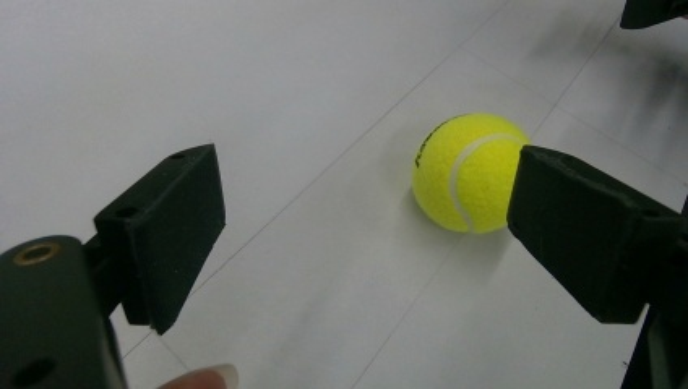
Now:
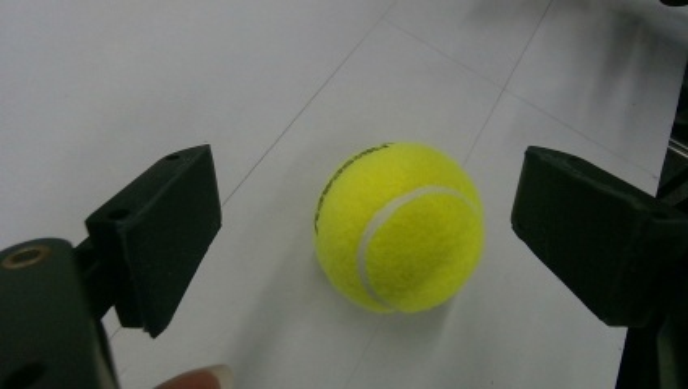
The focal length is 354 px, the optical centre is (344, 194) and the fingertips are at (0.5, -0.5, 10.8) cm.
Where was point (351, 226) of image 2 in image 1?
[448, 154]
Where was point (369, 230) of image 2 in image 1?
[461, 156]
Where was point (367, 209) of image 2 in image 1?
[461, 143]
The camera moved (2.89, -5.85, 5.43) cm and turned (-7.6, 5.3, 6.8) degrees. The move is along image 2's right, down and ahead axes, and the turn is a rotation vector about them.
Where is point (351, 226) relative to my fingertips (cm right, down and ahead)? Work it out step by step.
Match in image 1: (448, 154)
Lens distortion: small
Corrected for the turn = (448, 154) rotated by (7.6, -5.3, -6.8) degrees = (407, 97)
Parallax in y = 97 - 226 = -129 px
Pixels from centre = 97 - 194 = -97 px
Depth = (focal length · move down - pixels from centre · move ahead) / parallax = (354 · (-5.85) - (-97) · 5.43) / (-129) = (-2070.9 - (-526.71)) / (-129) = -1544.19 / (-129) = 12.0 cm
Right of the camera = (x - centre x) · depth / focal length = (351 - 344) · 12.0 / 354 = 0.2 cm
Down from the camera = (y - centre y) · depth / focal length = (226 - 194) · 12.0 / 354 = 1.1 cm
Offset = (right, down, depth) - fingertips = (0.2, 1.1, 12.0) - (0.5, -0.5, 10.8) = (-0.3, 1.6, 1.2) cm
Would the fingertips close on that exact spot? maybe
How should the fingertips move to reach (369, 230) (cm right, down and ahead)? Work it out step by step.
Match in image 1: (461, 156)
Lens distortion: small
Corrected for the turn = (461, 156) rotated by (7.6, -5.3, -6.8) degrees = (420, 97)
Parallax in y = 97 - 230 = -133 px
Pixels from centre = 97 - 194 = -97 px
Depth = (focal length · move down - pixels from centre · move ahead) / parallax = (354 · (-5.85) - (-97) · 5.43) / (-133) = (-2070.9 - (-526.71)) / (-133) = -1544.19 / (-133) = 11.6 cm
Right of the camera = (x - centre x) · depth / focal length = (369 - 344) · 11.6 / 354 = 0.8 cm
Down from the camera = (y - centre y) · depth / focal length = (230 - 194) · 11.6 / 354 = 1.2 cm
Offset = (right, down, depth) - fingertips = (0.8, 1.2, 11.6) - (0.5, -0.5, 10.8) = (0.3, 1.7, 0.8) cm
Would the fingertips close on that exact spot? no
